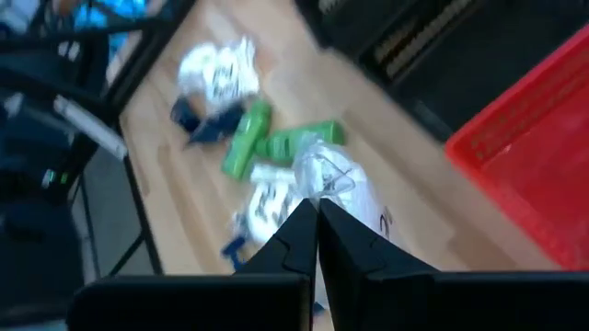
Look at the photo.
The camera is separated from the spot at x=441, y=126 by 24.9 cm.
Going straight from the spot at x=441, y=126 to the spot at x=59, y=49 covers 58.5 cm.
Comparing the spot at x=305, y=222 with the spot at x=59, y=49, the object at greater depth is the spot at x=59, y=49.
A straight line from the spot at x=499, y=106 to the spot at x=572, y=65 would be 4.9 cm long.
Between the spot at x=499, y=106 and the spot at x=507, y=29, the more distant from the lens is the spot at x=507, y=29.
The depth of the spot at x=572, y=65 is 17.8 cm.
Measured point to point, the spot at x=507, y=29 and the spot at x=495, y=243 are 16.9 cm apart.
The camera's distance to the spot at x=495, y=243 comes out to 21.2 cm.
